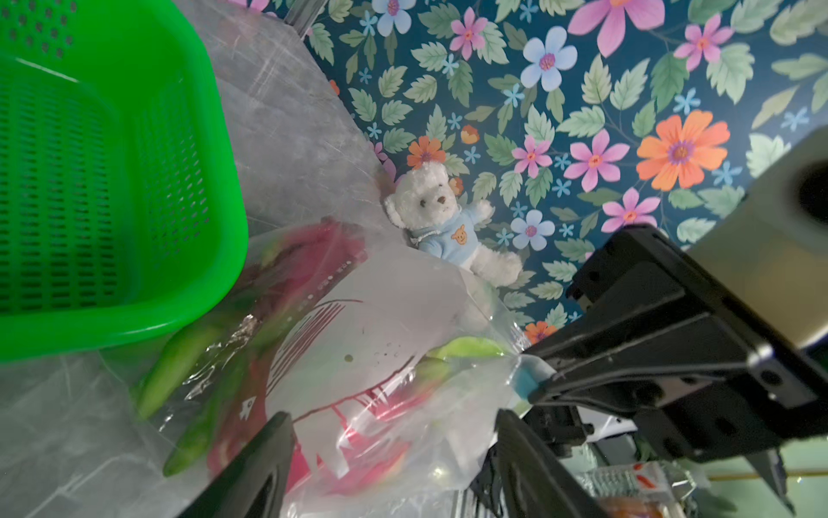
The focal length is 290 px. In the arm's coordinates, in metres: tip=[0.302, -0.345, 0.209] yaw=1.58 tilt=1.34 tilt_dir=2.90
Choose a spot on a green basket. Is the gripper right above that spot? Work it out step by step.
Green basket: at (125, 222)
Spot straight below the gripper: (190, 490)
Error right in the picture ≈ -0.122 m
Error up in the picture ≈ 0.152 m
Picture right, in the arm's axes = (cos(yaw), sin(yaw)) = (cos(1.58), sin(1.58)) = (-0.009, 1.000)
Picture up, in the arm's axes = (-sin(yaw), cos(yaw)) = (-1.000, -0.009)
Move = error right × picture right + error up × picture up = -0.122 × (-0.009, 1.000) + 0.152 × (-1.000, -0.009) = (-0.151, -0.123) m
Target = tip + move = (0.302, -0.345) + (-0.151, -0.123) = (0.151, -0.468) m
Distance to move = √((-0.151)² + (-0.123)²) = 0.195 m
Lined up (within 0.02 m)? 0.195 ≥ 0.02, so no
